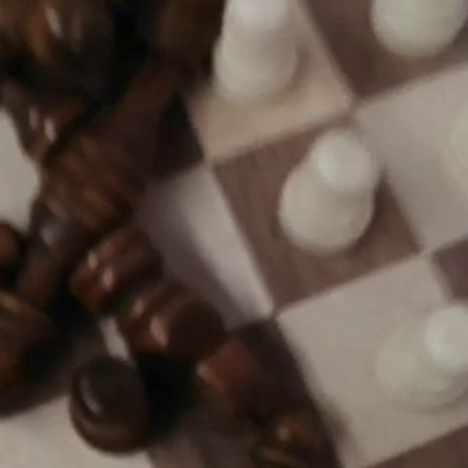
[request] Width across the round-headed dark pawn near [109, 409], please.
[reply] 1.2 centimetres
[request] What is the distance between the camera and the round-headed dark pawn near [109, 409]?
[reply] 14.1 centimetres
